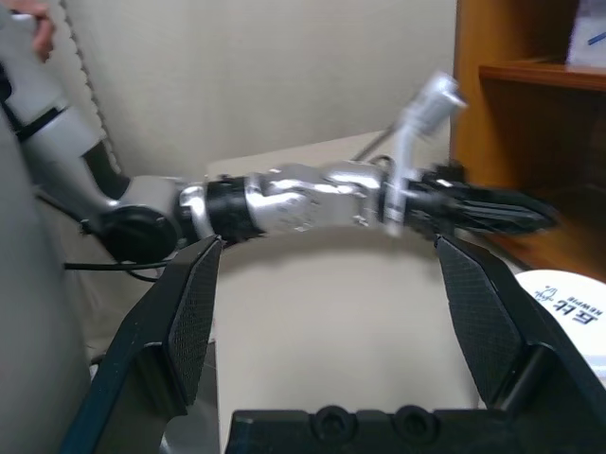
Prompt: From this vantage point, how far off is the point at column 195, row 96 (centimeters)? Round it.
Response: I'd estimate 87 cm.

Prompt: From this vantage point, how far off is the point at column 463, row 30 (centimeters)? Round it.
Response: I'd estimate 32 cm.

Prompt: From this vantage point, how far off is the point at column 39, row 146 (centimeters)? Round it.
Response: I'd estimate 27 cm.

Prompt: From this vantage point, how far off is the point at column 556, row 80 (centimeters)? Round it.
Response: I'd estimate 25 cm.

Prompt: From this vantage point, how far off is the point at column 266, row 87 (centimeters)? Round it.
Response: I'd estimate 89 cm.

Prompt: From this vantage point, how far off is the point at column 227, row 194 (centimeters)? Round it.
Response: I'd estimate 32 cm.

